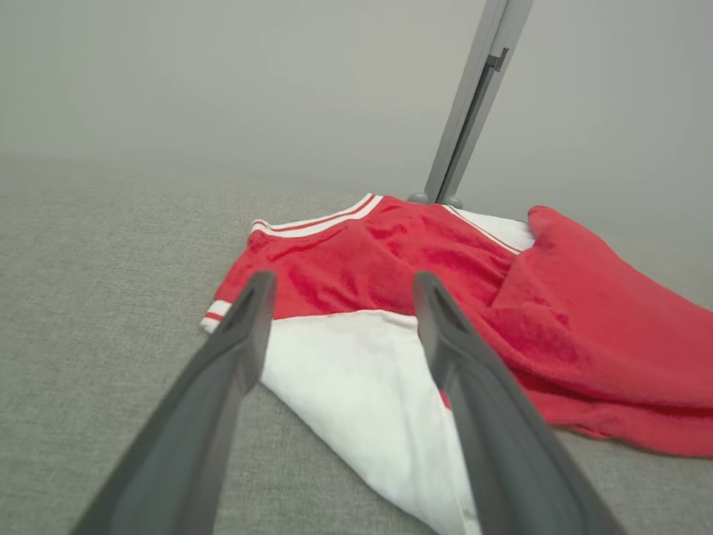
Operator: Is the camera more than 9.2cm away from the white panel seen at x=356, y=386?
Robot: Yep
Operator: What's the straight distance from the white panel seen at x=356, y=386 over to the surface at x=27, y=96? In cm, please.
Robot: 77.1cm
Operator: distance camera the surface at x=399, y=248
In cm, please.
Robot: 28.7cm
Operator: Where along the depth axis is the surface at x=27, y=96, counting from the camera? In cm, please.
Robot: 58.1cm
